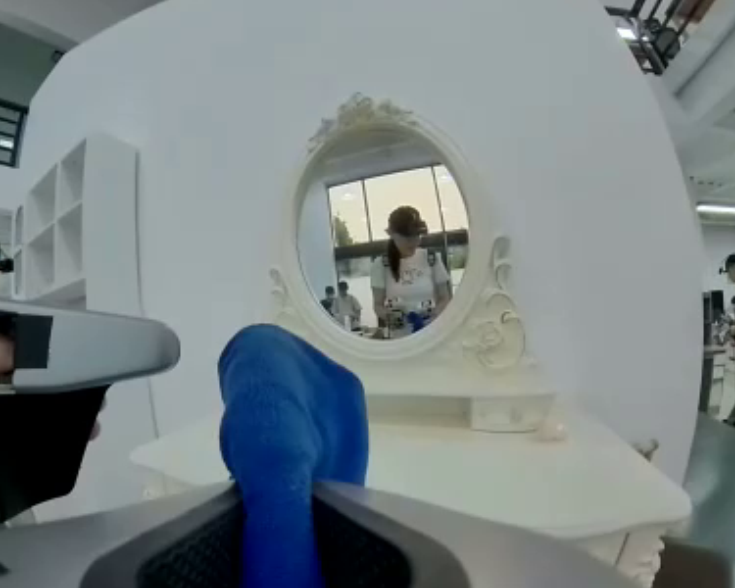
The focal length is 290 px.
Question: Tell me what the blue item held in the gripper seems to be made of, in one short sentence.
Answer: It seems to be made of soft fabric.

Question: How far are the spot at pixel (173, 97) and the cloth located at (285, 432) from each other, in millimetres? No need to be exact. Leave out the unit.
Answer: 1482

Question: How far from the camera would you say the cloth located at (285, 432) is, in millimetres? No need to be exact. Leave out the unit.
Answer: 90

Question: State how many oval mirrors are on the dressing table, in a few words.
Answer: One oval mirror

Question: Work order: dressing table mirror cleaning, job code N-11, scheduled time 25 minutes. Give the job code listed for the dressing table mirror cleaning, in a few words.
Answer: Job code N-11

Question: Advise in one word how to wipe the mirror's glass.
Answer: Gently

